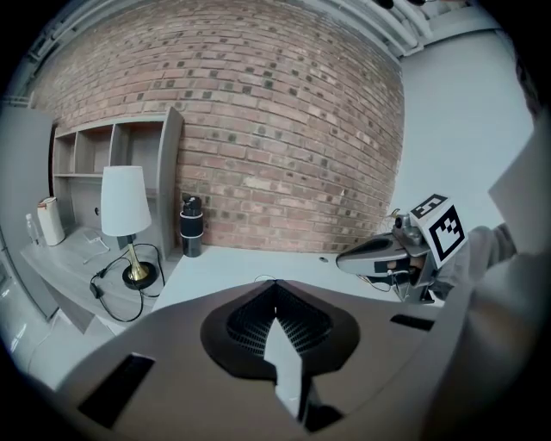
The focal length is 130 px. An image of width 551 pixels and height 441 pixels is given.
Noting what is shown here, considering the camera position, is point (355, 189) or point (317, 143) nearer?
point (317, 143)

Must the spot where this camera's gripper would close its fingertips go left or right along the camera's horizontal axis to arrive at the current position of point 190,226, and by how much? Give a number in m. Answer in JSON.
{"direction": "left", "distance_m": 0.324}

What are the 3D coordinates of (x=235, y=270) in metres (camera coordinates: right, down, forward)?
(-0.161, 0.207, 0.503)

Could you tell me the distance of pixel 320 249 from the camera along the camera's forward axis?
0.782 m

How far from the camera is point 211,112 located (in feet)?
1.364

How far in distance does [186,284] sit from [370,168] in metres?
1.089

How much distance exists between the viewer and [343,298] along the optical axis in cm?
6.6

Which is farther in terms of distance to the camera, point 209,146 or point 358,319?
point 209,146

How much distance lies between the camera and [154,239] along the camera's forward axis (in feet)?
1.600

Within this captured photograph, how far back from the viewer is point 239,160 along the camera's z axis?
516 mm

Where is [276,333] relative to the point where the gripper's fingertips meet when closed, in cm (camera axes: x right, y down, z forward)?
(-0.2, 26.0, 17.9)

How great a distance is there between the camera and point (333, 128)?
54.9 centimetres

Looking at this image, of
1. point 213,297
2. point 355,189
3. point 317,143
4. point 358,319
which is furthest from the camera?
point 355,189

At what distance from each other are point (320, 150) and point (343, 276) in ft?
2.144

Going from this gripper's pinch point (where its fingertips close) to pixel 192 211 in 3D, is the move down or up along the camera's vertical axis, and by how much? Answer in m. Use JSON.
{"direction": "up", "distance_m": 0.084}

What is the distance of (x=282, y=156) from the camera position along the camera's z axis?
54.8 centimetres

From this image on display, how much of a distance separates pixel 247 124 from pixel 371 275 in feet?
2.051

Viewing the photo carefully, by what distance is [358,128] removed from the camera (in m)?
0.573

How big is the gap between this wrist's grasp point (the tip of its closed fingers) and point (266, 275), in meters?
0.447

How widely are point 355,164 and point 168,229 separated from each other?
990 mm

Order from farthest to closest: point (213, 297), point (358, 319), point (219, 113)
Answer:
point (219, 113) → point (213, 297) → point (358, 319)

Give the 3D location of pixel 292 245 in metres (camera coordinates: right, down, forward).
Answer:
(0.099, 0.149, 0.722)

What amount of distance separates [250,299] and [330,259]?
790 millimetres

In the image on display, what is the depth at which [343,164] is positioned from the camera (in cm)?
62.7

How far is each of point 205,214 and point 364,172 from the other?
0.910 meters

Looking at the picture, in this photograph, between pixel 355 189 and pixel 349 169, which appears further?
pixel 355 189

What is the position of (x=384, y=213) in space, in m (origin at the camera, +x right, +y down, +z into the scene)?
(0.846, -0.050, 0.830)
